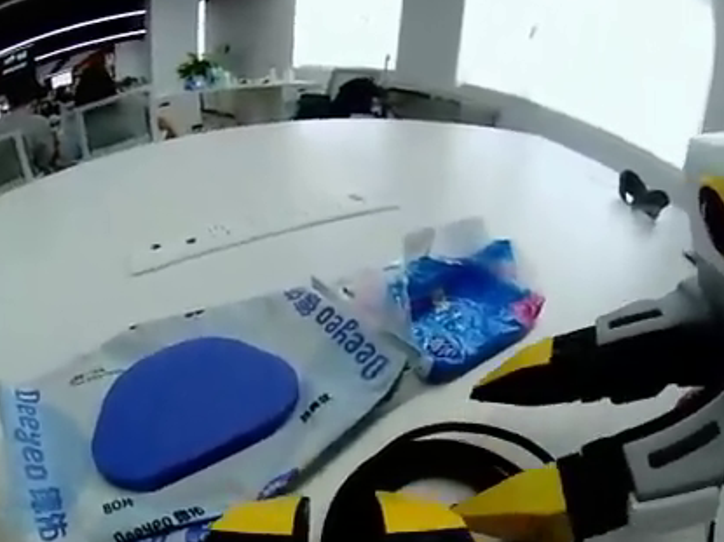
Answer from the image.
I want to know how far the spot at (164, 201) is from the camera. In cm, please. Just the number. 40.4
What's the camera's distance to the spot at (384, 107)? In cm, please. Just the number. 261.7
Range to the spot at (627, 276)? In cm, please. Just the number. 38.6
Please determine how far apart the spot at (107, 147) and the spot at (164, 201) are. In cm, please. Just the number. 175.2
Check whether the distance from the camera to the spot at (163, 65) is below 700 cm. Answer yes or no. Yes
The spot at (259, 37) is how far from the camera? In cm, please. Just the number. 422.4
